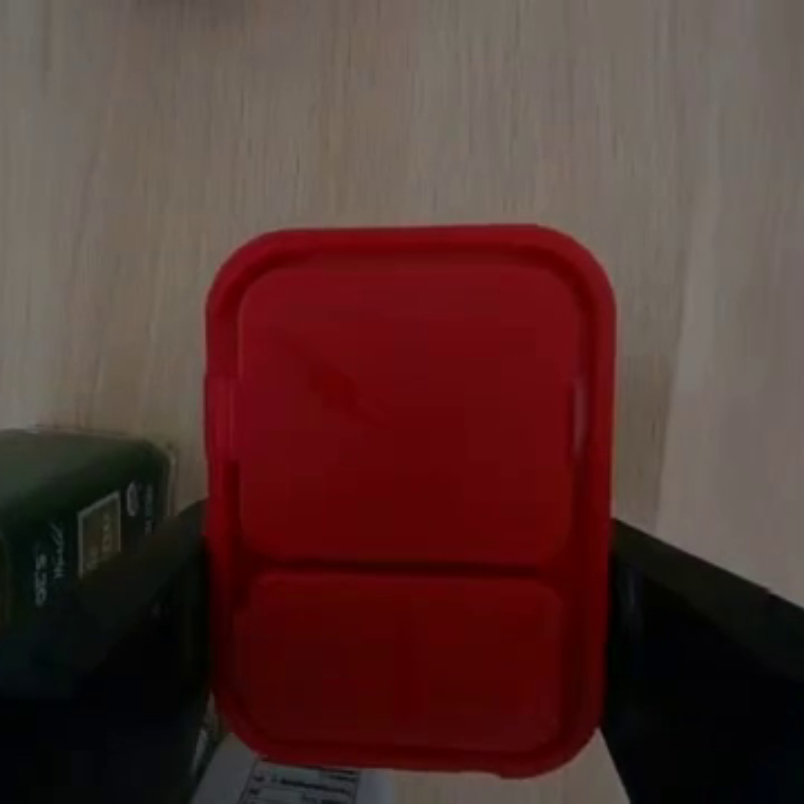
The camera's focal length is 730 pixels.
### Sideways move to line up with the dark green tin at (x=32, y=537), please. Use centimeters.
5.3 cm left.

### Say how far the tool tip is from the red-lidded tin at (x=405, y=496). Use centimeters.
About 3.0 cm.

